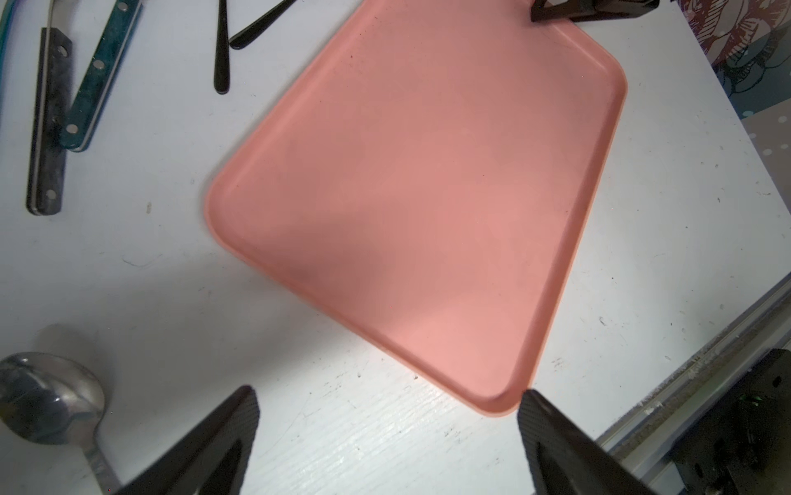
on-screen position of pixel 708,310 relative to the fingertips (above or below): above
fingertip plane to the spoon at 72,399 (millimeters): 36
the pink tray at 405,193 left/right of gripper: right
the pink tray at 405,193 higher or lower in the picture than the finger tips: higher
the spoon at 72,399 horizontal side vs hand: left
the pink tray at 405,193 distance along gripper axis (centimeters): 15.8
